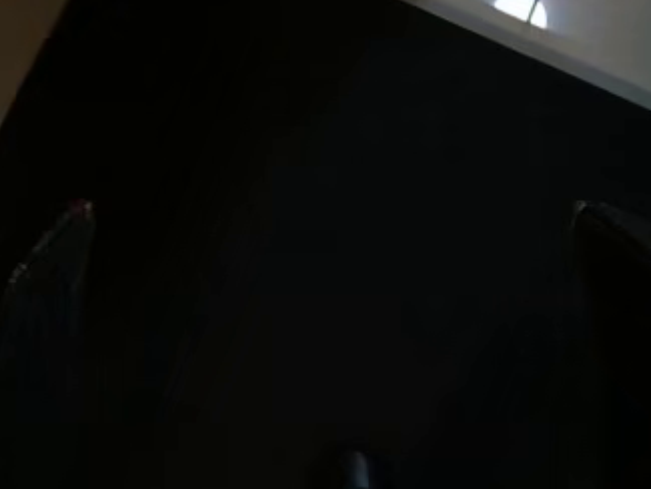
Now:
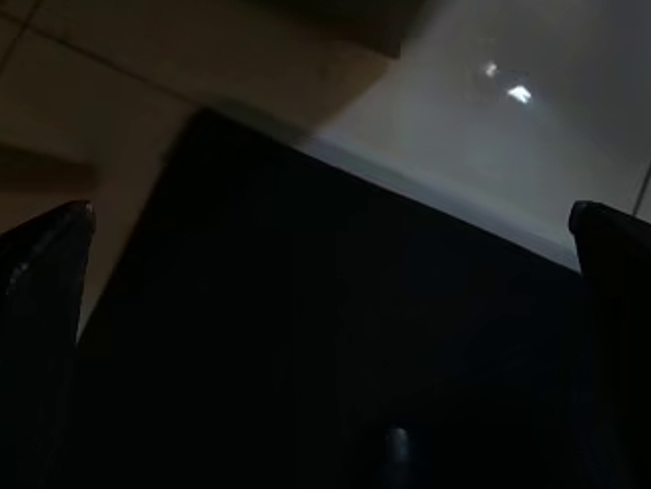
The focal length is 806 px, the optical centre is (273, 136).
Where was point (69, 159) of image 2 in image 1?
out of view
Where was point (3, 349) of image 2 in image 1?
on the gripper
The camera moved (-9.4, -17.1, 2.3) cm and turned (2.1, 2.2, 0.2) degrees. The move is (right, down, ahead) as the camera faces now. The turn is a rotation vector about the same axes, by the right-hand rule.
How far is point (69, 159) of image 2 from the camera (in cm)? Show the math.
In image 1: out of view, so can't triangulate
Depth by eye ≈ 71.1 cm
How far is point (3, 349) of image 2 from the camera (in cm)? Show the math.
In image 1: it moves with the camera, so can't triangulate
Depth by eye ≈ 7.8 cm
